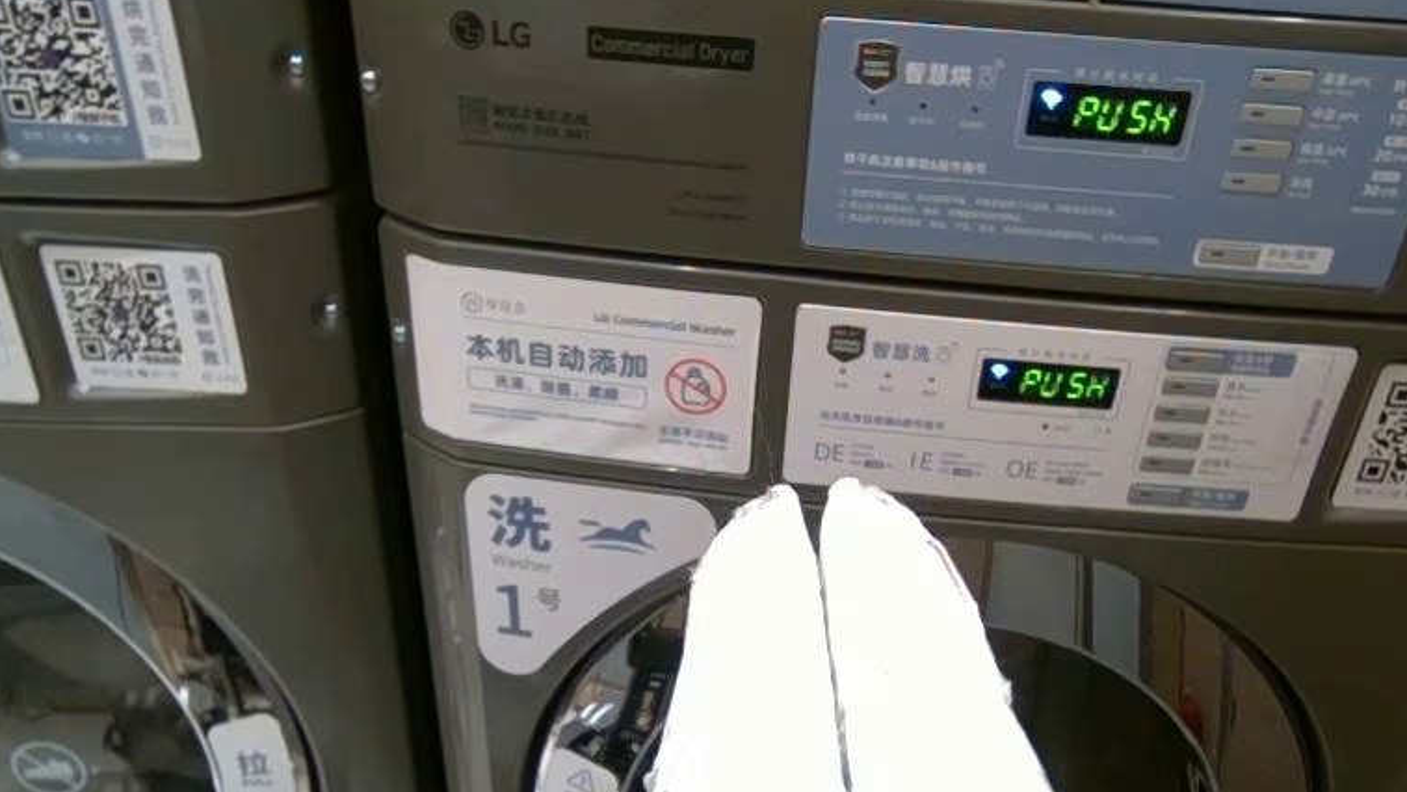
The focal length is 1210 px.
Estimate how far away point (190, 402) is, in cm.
71.1
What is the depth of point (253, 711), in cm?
85.7
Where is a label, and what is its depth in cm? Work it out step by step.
Pixel: (565, 363)
Opposite edges: (413, 345), (752, 388)
Size in pixels = √((752 - 413)² + (388 - 345)²) = 342 px
Actual size ≈ 18.9 cm
Depth = focal length × actual size / size in pixels = 1210 × 18.9 / 342 = 66.9 cm
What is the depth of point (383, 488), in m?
0.78
